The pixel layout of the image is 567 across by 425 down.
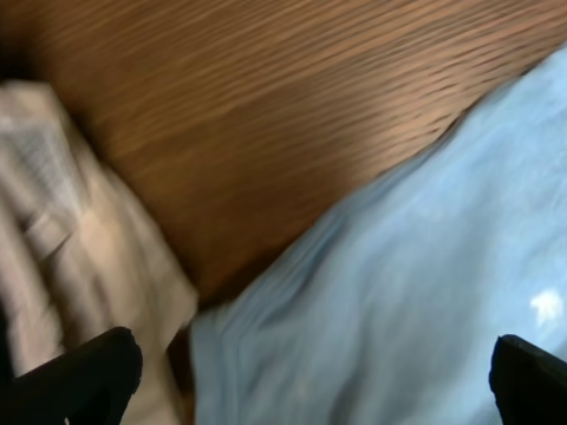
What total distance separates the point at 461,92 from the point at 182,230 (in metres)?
0.136

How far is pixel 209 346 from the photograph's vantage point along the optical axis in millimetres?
184

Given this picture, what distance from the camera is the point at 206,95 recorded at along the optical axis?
17.4cm

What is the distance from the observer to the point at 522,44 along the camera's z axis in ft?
0.483

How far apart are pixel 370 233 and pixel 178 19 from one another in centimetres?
12.7

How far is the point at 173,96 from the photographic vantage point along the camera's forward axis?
0.177 metres

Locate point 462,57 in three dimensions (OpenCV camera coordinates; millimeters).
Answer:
(74, -64, 152)

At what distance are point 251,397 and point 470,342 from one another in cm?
10.4

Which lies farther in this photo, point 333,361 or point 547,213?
point 333,361

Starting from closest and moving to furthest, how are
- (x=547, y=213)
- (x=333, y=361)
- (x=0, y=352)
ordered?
(x=0, y=352) → (x=547, y=213) → (x=333, y=361)

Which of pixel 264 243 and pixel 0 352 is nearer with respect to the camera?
pixel 0 352

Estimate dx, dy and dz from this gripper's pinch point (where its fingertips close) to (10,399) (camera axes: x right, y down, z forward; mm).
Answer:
(-50, -5, -32)

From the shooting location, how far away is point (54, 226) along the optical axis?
0.510ft

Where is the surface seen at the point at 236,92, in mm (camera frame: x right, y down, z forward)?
(-20, -53, 172)

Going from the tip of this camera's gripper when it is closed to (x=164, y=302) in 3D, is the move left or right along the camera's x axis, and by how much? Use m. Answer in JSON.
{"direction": "left", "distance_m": 0.056}

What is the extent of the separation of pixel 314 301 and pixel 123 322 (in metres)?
0.080

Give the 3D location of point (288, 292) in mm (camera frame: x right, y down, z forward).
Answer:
(3, 36, 174)

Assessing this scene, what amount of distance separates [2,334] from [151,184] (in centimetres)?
7.9

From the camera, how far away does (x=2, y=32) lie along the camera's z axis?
0.625 ft

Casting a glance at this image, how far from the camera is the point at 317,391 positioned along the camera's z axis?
0.175 meters

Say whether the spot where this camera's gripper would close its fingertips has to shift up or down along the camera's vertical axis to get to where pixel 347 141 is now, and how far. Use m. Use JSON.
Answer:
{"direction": "up", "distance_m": 0.065}

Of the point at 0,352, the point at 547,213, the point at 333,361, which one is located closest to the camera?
the point at 0,352

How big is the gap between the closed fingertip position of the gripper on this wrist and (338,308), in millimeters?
78

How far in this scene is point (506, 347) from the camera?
0.279 feet

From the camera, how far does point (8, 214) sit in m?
0.142

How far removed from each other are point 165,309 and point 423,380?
0.382ft

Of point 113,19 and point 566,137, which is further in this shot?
point 113,19
